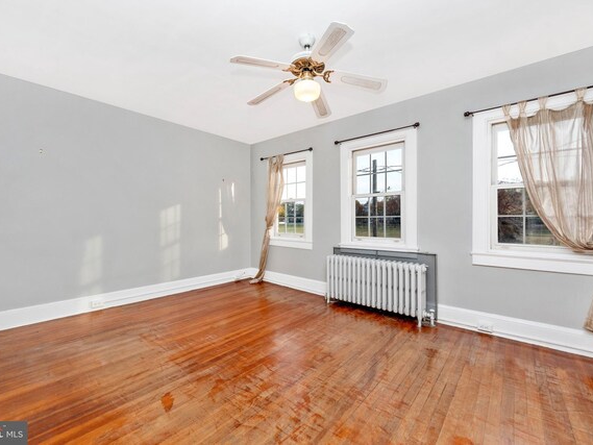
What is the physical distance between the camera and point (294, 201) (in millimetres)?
5079

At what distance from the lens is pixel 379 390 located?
202 centimetres

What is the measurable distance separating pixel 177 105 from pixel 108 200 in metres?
1.61

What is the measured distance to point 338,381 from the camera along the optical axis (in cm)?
211

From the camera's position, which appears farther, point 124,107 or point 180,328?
point 124,107

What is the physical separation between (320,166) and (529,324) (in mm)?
3222

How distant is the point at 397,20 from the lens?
219cm

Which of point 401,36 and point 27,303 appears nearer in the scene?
point 401,36

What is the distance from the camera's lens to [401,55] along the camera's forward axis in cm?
266

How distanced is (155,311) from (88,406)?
1913mm

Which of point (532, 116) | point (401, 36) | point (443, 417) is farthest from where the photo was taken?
point (532, 116)

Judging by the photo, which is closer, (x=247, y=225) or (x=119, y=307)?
(x=119, y=307)

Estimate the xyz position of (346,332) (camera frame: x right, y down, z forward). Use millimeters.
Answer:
(537, 1197, 3009)

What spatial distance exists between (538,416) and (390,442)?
103 centimetres

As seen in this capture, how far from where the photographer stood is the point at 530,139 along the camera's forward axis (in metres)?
2.82

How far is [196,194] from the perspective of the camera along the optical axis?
15.4ft

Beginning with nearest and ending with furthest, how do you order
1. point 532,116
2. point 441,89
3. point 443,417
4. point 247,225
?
1. point 443,417
2. point 532,116
3. point 441,89
4. point 247,225

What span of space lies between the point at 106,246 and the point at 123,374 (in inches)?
84.3

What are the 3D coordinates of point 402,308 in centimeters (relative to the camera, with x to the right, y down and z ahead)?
(128, 104, 337)

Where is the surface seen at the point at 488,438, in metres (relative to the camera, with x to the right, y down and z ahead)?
(1.09, 1.23, 1.61)

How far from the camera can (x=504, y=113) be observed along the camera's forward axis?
9.65 feet

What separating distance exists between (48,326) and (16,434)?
1.91 meters

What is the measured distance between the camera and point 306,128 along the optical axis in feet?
15.3
